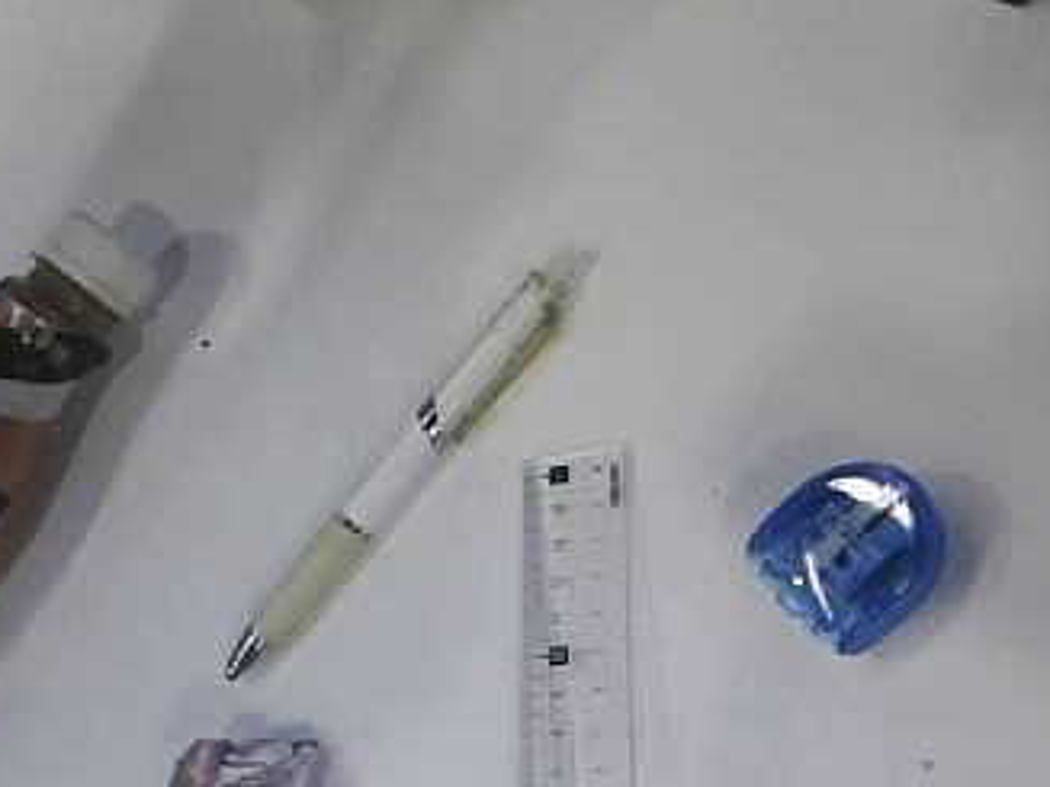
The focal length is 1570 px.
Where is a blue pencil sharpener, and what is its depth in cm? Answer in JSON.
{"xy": [846, 554], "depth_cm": 35.8}
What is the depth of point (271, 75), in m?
0.493
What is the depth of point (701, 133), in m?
0.422
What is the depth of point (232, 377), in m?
0.469
